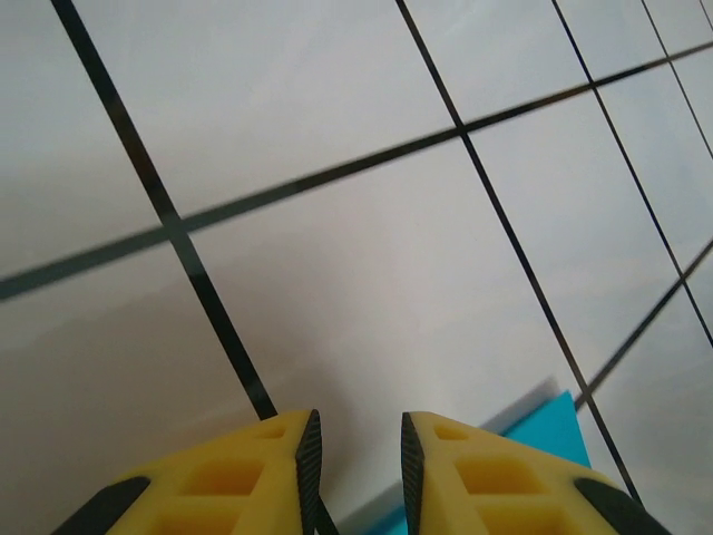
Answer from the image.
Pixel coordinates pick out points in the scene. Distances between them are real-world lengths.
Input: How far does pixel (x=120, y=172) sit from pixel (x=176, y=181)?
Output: 1.1 cm
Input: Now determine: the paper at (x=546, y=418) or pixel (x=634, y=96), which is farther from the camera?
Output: Pixel (x=634, y=96)
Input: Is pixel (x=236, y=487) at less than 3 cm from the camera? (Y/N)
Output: N
